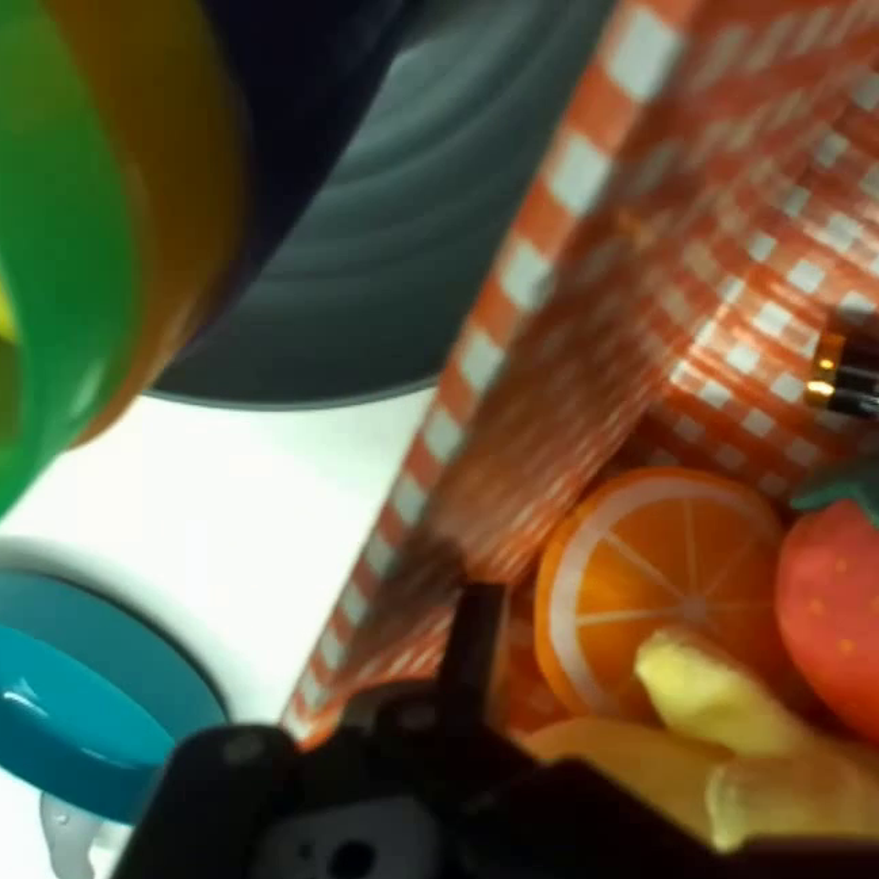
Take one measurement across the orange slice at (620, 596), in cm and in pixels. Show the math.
True span: about 4.3 cm
Edge pixels: (535, 603), (773, 584)
Span in the image = sqrt((773 - 535)^2 + (603 - 584)^2) = 239 px
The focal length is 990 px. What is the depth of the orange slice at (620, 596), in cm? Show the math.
Depth = focal length * true span / span in the image = 990 * 4.3 / 239 = 17.8 cm
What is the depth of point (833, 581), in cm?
16.4
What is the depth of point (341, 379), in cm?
19.5
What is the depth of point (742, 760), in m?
0.151
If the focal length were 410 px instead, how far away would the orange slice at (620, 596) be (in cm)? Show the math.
Depth = focal length * true span / span in the image = 410 * 4.3 / 239 = 7.4 cm
